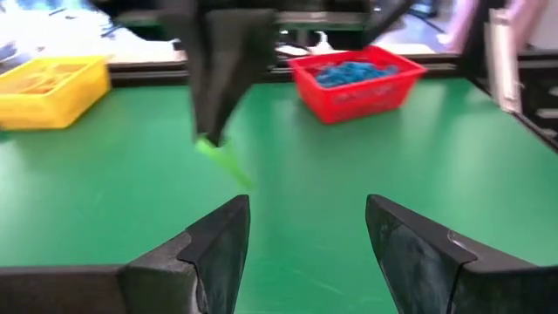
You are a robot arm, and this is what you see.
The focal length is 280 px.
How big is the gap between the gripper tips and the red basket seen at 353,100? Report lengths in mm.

275 millimetres

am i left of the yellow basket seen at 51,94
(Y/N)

N

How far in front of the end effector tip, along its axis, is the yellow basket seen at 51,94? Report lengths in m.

0.26 metres

